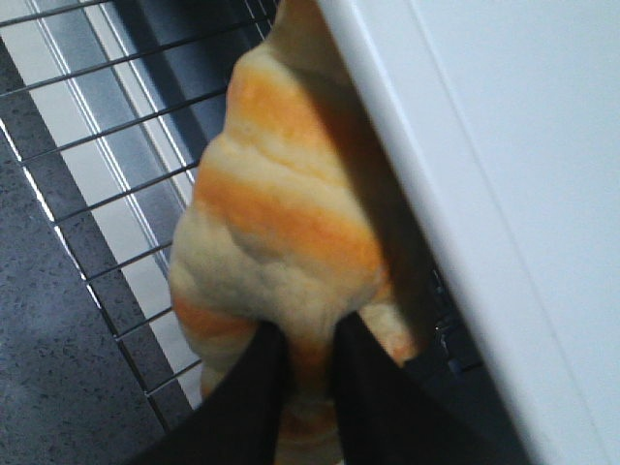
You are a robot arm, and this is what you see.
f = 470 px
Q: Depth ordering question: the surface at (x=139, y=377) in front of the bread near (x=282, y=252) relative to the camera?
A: no
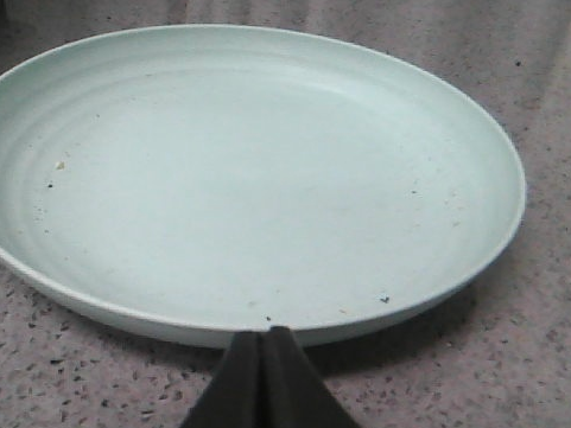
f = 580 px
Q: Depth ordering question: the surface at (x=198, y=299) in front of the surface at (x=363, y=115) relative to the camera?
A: yes
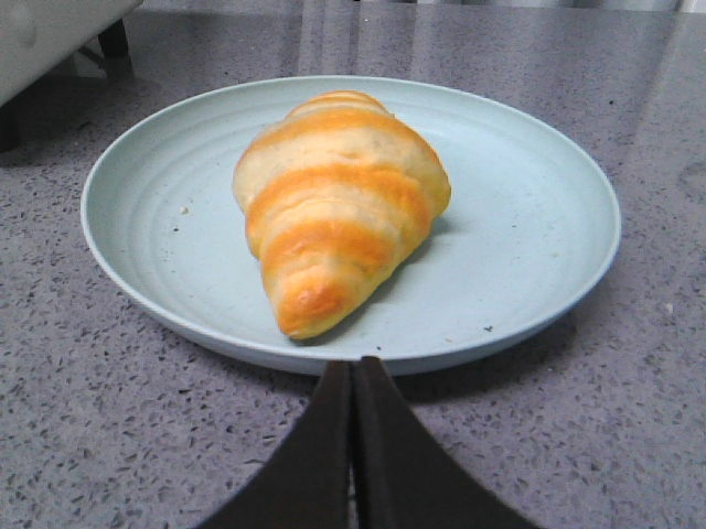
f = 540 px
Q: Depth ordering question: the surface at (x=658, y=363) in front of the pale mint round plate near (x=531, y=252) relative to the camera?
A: yes
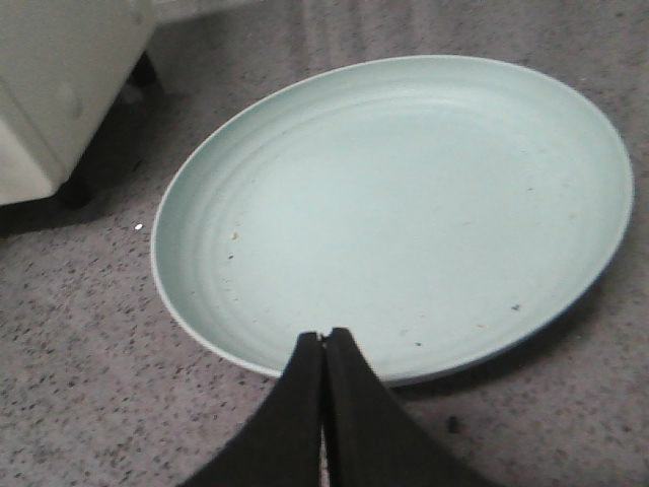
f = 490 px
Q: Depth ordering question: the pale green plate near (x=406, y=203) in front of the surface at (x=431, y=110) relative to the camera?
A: yes
